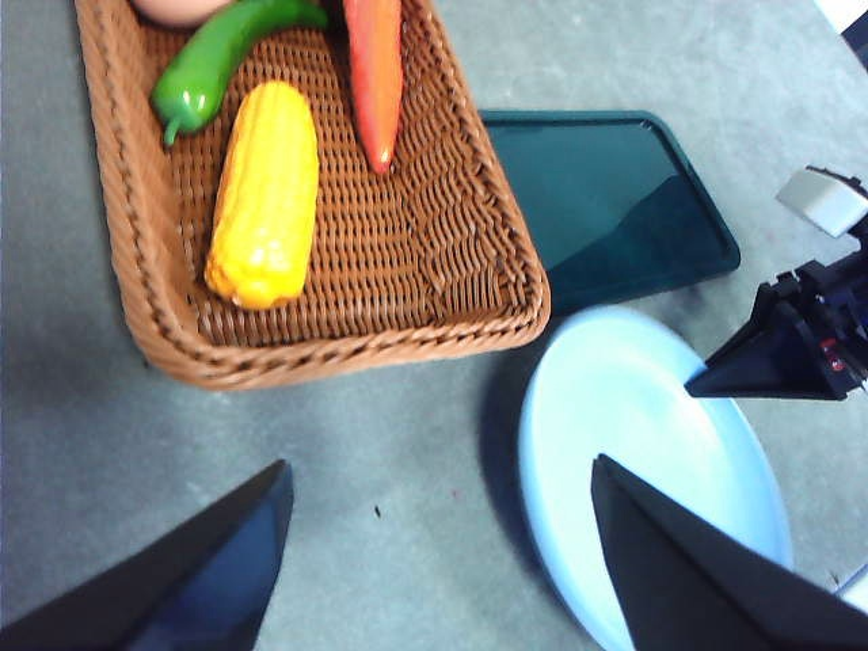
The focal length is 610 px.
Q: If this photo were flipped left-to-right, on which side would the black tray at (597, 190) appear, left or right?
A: left
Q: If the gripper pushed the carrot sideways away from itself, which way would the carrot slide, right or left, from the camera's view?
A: left
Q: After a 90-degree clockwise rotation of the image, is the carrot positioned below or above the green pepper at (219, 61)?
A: below
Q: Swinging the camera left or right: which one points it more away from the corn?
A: right
